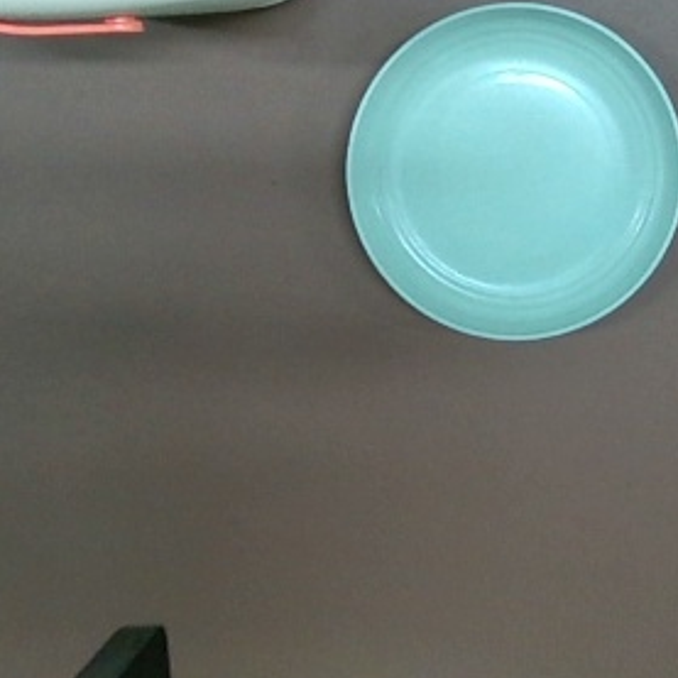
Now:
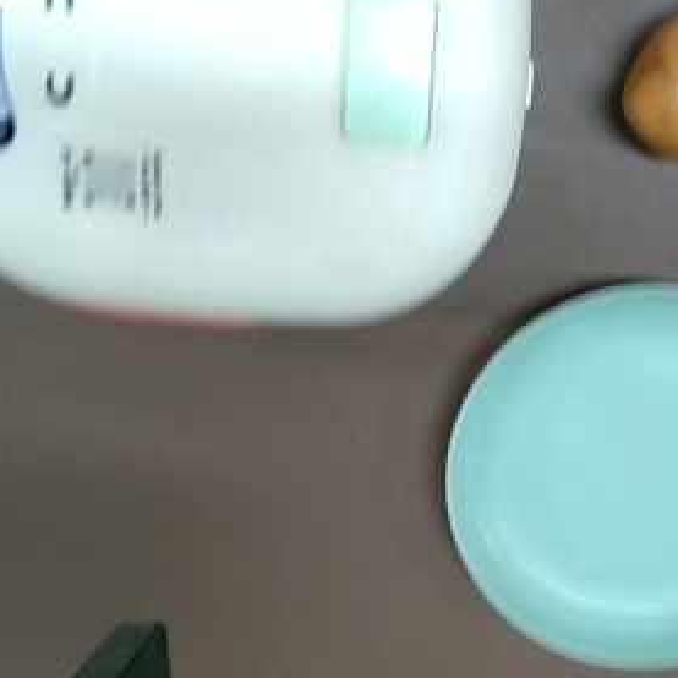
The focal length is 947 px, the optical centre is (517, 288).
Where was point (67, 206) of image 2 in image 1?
out of view
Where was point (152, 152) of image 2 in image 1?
out of view
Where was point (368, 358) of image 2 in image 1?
[273, 110]
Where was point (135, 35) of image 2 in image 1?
out of view
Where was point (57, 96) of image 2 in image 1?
out of view
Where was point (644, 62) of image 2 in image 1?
out of view
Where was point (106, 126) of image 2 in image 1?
out of view
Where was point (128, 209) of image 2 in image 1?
out of view
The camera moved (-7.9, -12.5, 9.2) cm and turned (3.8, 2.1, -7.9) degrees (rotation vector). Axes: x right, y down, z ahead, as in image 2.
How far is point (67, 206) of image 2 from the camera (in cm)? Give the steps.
Same point in image 1: out of view, so can't triangulate
Depth by eye ≈ 27.5 cm
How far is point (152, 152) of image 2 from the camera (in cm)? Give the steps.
Same point in image 1: out of view, so can't triangulate
Depth by eye ≈ 27.1 cm
